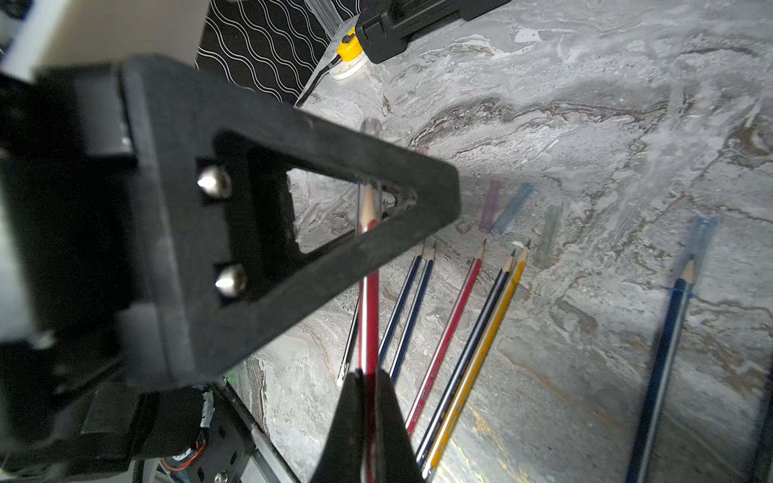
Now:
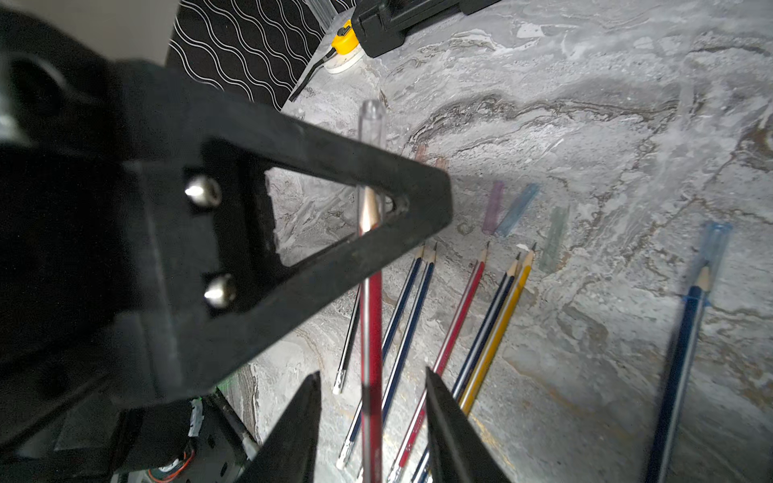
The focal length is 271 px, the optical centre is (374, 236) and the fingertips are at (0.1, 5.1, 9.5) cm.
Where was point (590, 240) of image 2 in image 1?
[582, 236]
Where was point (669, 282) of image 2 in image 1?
[657, 275]
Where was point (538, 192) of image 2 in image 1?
[533, 191]
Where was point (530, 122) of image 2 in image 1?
[527, 124]
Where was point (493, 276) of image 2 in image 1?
[489, 272]
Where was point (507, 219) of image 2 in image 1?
[503, 218]
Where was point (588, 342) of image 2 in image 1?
[579, 334]
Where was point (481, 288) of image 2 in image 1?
[478, 284]
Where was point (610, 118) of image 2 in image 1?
[603, 119]
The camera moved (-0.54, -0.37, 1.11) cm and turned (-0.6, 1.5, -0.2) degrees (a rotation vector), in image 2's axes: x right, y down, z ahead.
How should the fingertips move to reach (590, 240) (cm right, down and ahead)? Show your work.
Same point in image 1: (582, 236)
Lens distortion: small
Corrected for the turn = (582, 236) rotated by (0.6, -1.5, 0.2) degrees = (571, 234)
Parallax in x = 571 - 590 = -19 px
Pixels from centre = 571 - 374 = 197 px
Depth = (focal length * move right - pixels from centre * move ahead) / parallax = (271 * (-0.54) - 197 * 1.11) / (-19) = (-146.34 - 218.67) / (-19) = -365.01 / (-19) = 19.2 cm
Right of the camera = (x - centre x) * depth / focal length = (590 - 374) * 19.2 / 271 = 15.3 cm
Down from the camera = (y - centre y) * depth / focal length = (240 - 236) * 19.2 / 271 = 0.3 cm
Offset = (right, down, depth) - fingertips = (15.3, 0.3, 19.2) - (0.1, 5.1, 9.5) = (15.2, -4.8, 9.7) cm
Would closing now pinch that exact spot? no
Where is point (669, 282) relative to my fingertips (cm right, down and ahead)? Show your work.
Same point in image 1: (657, 275)
Lens distortion: small
Corrected for the turn = (657, 275) rotated by (0.6, -1.5, 0.2) degrees = (642, 272)
Parallax in x = 642 - 669 = -27 px
Pixels from centre = 642 - 374 = 268 px
Depth = (focal length * move right - pixels from centre * move ahead) / parallax = (271 * (-0.54) - 268 * 1.11) / (-27) = (-146.34 - 297.48) / (-27) = -443.82 / (-27) = 16.4 cm
Right of the camera ~ 18.0 cm
Down from the camera ~ 2.6 cm
Offset = (right, down, depth) - fingertips = (18.0, 2.6, 16.4) - (0.1, 5.1, 9.5) = (17.9, -2.5, 6.9) cm
Would closing now pinch that exact spot? no
